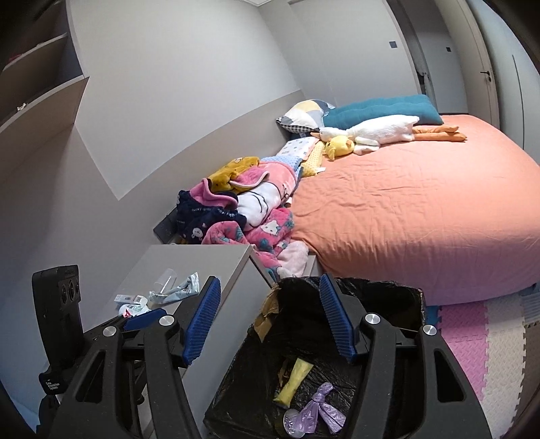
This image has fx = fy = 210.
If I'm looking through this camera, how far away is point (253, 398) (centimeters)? 32.6 cm
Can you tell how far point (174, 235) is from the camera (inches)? 31.3 in
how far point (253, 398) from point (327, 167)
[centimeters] 121.9 cm
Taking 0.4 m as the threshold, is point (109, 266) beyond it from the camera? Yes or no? yes
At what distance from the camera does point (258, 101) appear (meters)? 1.406 m
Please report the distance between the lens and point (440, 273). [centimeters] 55.8 cm
